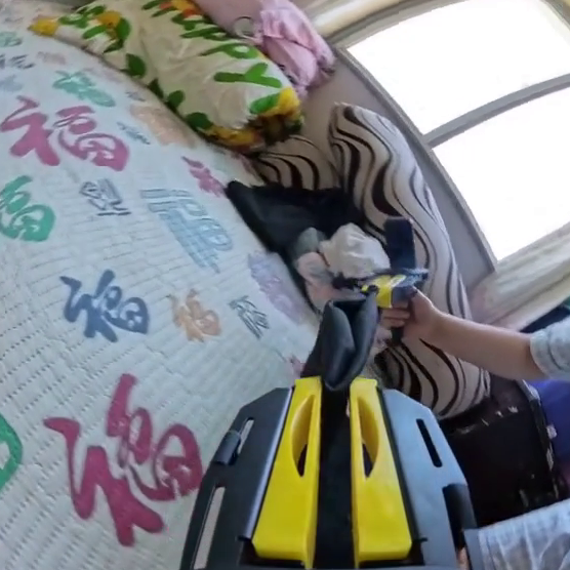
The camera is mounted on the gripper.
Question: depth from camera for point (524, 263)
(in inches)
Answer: Close to 41.6 in.

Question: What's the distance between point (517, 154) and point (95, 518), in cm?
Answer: I'd say 200.5 cm.

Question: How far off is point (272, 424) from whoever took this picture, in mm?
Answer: 88 mm from the camera.

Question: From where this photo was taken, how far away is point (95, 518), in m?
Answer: The depth is 0.132 m.

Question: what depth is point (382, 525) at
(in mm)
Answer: 48 mm or so.

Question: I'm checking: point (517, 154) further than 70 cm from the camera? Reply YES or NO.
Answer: YES

